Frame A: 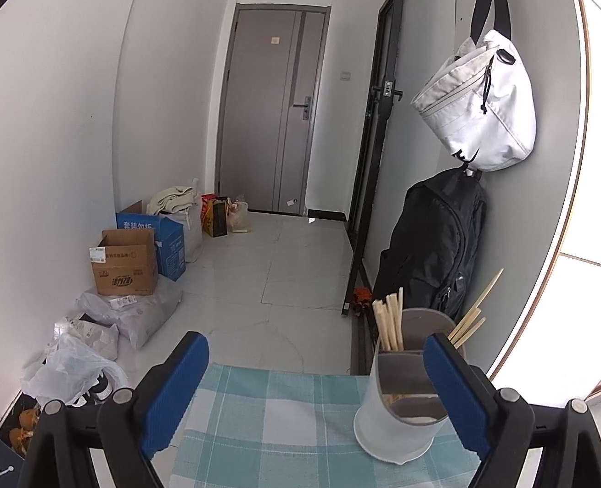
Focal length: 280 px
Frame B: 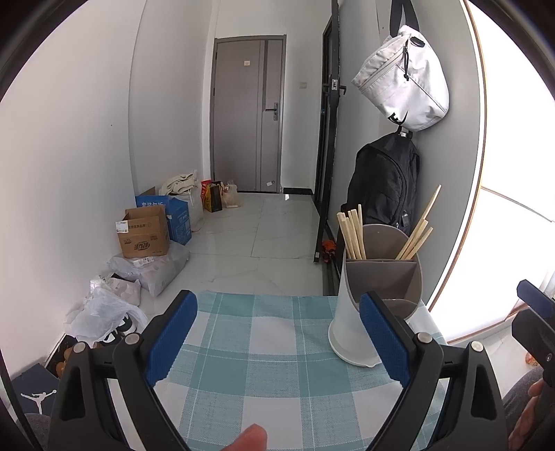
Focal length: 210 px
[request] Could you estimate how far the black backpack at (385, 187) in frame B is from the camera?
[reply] 451 millimeters
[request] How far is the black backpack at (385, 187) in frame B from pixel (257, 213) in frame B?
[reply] 1560 millimeters
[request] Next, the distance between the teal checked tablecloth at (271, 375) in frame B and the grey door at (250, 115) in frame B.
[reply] 2506 millimeters
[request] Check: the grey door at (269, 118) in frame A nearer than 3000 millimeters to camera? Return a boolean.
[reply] true
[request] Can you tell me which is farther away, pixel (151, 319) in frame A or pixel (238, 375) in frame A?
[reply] pixel (151, 319) in frame A
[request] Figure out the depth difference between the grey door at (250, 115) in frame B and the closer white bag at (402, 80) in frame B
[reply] 1860 millimeters
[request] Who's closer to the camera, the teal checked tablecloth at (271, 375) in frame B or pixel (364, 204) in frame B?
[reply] the teal checked tablecloth at (271, 375) in frame B
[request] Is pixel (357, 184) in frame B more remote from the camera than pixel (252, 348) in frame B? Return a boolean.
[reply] true
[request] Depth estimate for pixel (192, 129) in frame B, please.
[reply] 1897 millimeters
